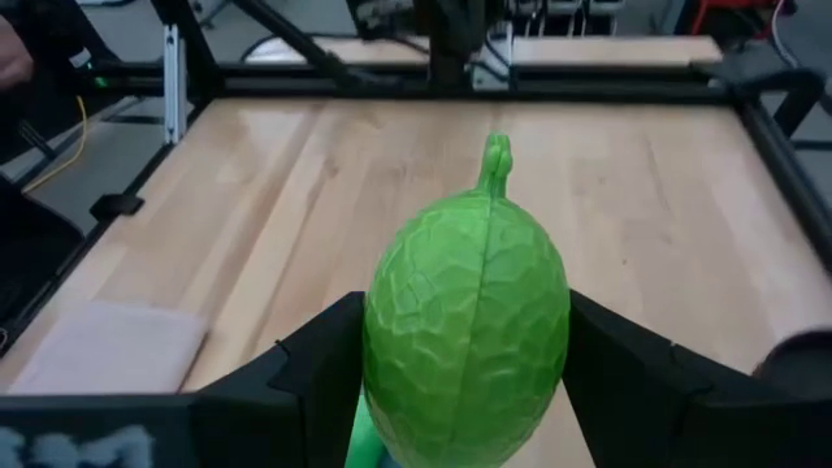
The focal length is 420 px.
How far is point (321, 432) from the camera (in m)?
0.07
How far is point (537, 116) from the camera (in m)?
0.54
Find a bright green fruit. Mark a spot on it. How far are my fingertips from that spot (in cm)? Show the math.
Where the fingertips would meet: at (458, 307), depth ≈ 10.9 cm
Bright green fruit: at (466, 319), depth ≈ 7.7 cm
Forward = object depth - fingertip depth = 7.7 - 10.9 = -3.2 cm
Right of the fingertips ≈ -0.2 cm
Down from the fingertips ≈ -0.3 cm
Total distance = √(forward² + right² + down²) = √((-3.2)² + (-0.2)² + (-0.3)²) = 3.2 cm
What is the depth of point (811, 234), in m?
0.38
